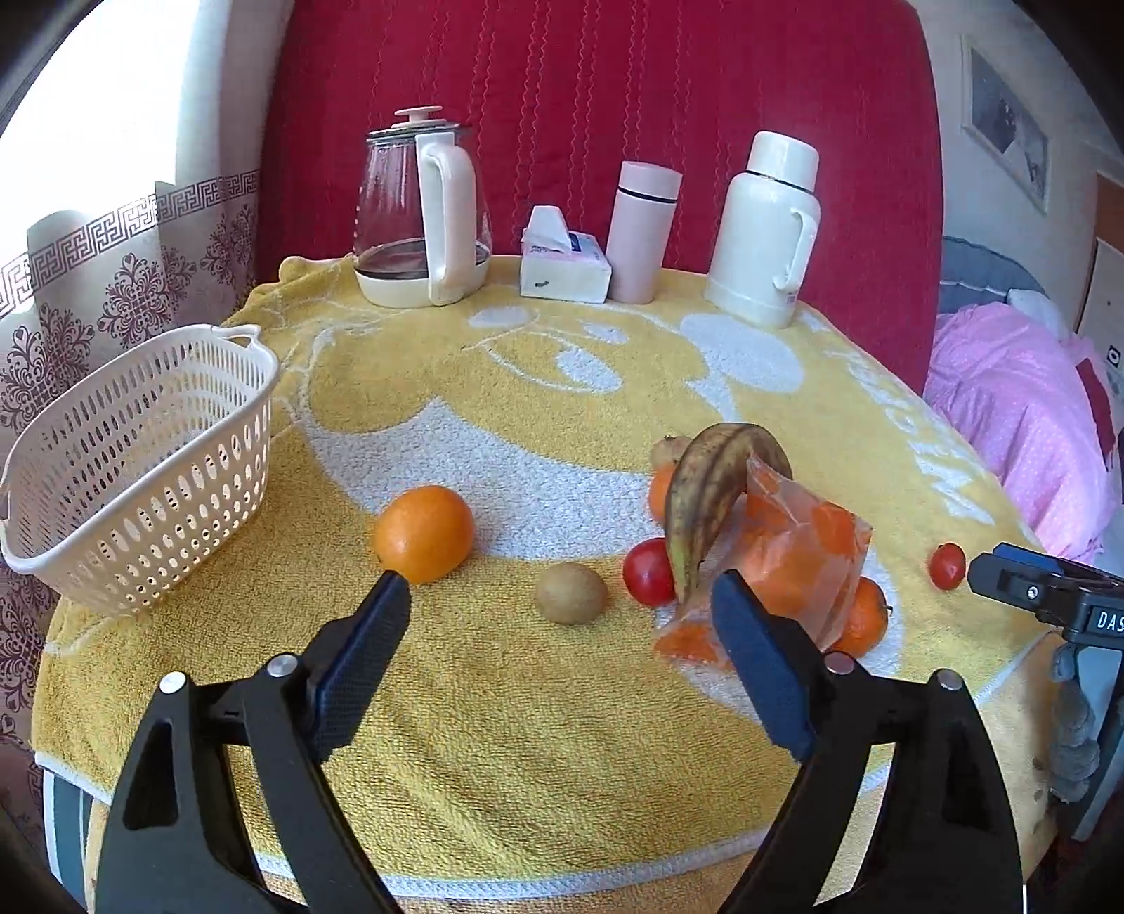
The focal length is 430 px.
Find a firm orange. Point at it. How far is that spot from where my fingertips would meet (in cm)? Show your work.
Where the fingertips would meet: at (556, 573), depth ≈ 13.1 cm
Firm orange: at (423, 533), depth ≈ 16.1 cm
Ahead = object depth − fingertip depth = 16.1 − 13.1 = 3.0 cm
Right of the fingertips ≈ -5.1 cm
Down from the fingertips ≈ -0.7 cm
Total distance = √(ahead² + right² + down²) = √(3.0² + (-5.1)² + (-0.7)²) = 6.0 cm
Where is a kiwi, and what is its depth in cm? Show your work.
Position in the image: (571, 593)
Edges: (572, 562), (572, 625)
Size in pixels = 625 − 562 = 63 px
Physical size ≈ 2.5 cm
Depth = focal length × physical size / size in pixels = 430 × 2.5 / 63 = 17.1 cm
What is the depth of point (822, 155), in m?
0.668
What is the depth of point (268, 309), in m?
0.337
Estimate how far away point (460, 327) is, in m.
0.348
